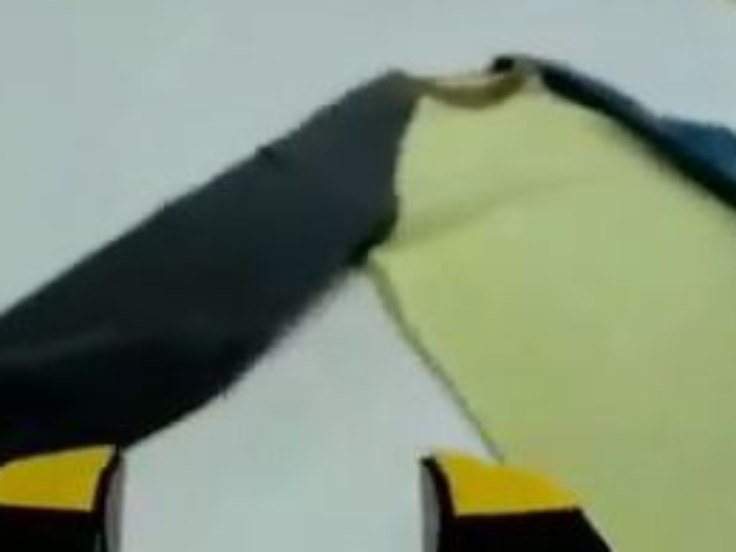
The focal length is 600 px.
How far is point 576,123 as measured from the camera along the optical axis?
476 mm

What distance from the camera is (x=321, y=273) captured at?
31.0 cm

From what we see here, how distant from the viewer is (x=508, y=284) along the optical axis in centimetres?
33.3

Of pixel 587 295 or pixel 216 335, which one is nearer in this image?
pixel 216 335

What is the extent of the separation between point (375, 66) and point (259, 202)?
22.0cm

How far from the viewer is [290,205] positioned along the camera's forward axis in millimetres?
345

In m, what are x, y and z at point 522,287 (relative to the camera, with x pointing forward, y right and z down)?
(0.334, 0.087, 0.008)

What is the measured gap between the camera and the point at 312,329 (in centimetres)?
29.6

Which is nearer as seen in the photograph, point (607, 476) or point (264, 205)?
point (607, 476)

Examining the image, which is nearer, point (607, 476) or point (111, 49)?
point (607, 476)

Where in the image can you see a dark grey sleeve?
[114, 324]

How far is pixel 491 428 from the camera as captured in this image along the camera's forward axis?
26.9cm

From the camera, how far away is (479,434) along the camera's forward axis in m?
0.27

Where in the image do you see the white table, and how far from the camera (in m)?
(199, 26), 0.510 m

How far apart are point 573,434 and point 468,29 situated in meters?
0.46

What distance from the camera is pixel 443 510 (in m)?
0.09

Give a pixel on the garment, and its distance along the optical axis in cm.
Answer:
(595,281), 34.6 cm

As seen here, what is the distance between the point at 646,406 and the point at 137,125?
36.7 centimetres

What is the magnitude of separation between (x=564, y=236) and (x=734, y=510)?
20.1cm

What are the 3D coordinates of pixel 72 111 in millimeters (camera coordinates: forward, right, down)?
(387, -213, -117)
